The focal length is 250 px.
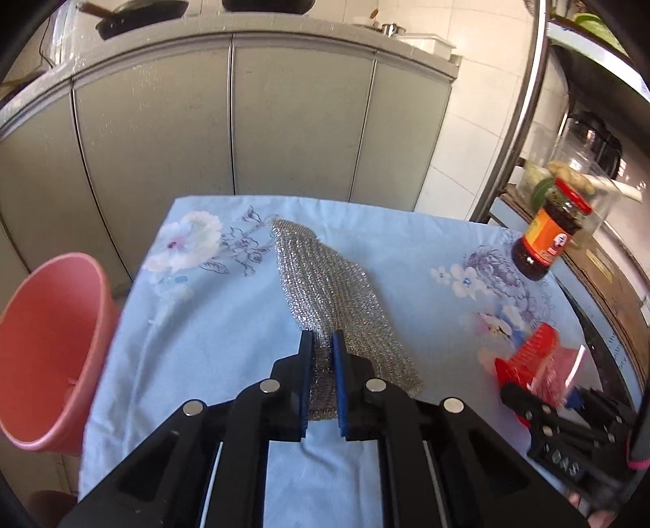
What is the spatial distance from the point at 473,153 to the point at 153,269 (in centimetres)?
97.2

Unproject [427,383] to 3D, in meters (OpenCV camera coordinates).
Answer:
(0.074, 0.077, 0.157)

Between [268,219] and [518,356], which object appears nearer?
[518,356]

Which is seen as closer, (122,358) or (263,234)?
(122,358)

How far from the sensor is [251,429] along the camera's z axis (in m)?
0.06

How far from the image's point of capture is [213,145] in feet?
1.69

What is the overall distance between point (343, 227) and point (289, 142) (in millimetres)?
486

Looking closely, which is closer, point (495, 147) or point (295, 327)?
point (295, 327)

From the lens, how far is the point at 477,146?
2.234 ft

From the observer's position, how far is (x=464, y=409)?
62 millimetres

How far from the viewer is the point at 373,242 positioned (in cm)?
24.4

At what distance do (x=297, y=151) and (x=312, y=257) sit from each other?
0.59 m

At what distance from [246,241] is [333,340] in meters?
0.14

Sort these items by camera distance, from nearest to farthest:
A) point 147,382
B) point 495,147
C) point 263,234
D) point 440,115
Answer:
point 147,382 → point 263,234 → point 495,147 → point 440,115

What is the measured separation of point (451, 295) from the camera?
21.6 cm

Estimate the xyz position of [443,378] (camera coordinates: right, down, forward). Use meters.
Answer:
(0.089, 0.076, 0.160)

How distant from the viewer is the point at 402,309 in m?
0.20

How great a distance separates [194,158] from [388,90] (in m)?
0.59

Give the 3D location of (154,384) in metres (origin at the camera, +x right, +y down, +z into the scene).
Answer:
(-0.111, 0.071, 0.126)

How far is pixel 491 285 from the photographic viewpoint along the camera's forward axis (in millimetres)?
234

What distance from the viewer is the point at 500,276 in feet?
0.80

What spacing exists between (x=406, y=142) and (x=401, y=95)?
0.19 meters

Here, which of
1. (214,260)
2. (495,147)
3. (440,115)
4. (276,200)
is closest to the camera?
(214,260)
